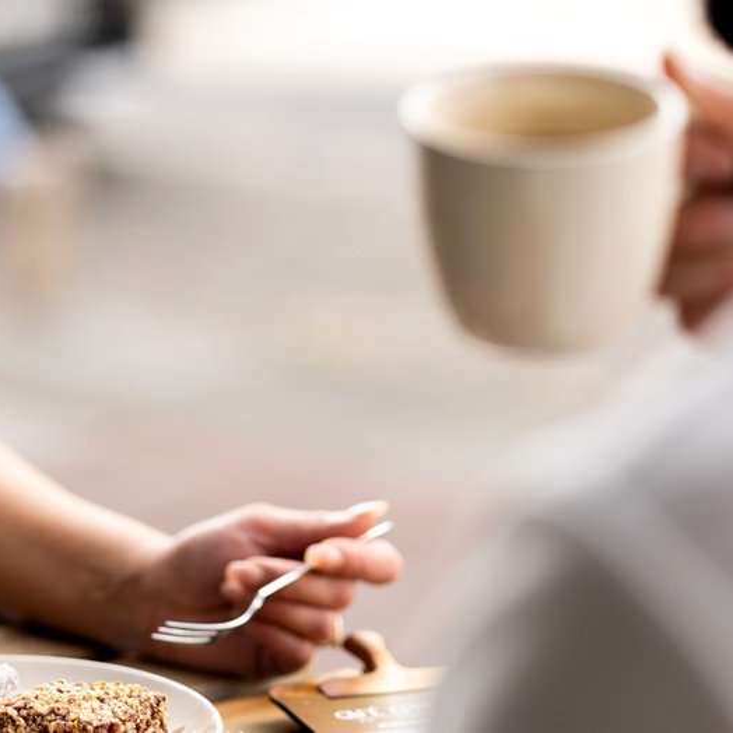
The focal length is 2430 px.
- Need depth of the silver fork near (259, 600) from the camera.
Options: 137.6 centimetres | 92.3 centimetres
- 137.6 centimetres
